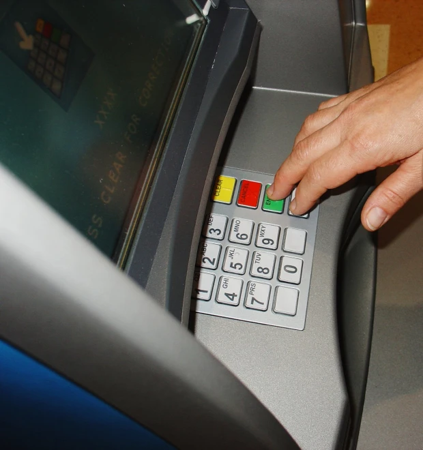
Q1. How wide is the blank grey key at x=286, y=301 from the gripper's point of view, in millimetres?
A1. 18 mm

Q2. would the number 4 key at x=229, y=290 be more than 40 mm across
A: Yes B: No
A2. B

Q3. Tell me the width of the keypad frame in the real world.
A: 56 mm B: 98 mm
A3. B

Q4. What is the maximum extent of the keypad key at x=292, y=213?
A: 39 mm B: 19 mm
A4. B

Q5. How far away does the keypad frame sit from the point where this was shot?
A: 898 mm B: 210 mm C: 434 mm D: 102 mm
A5. C

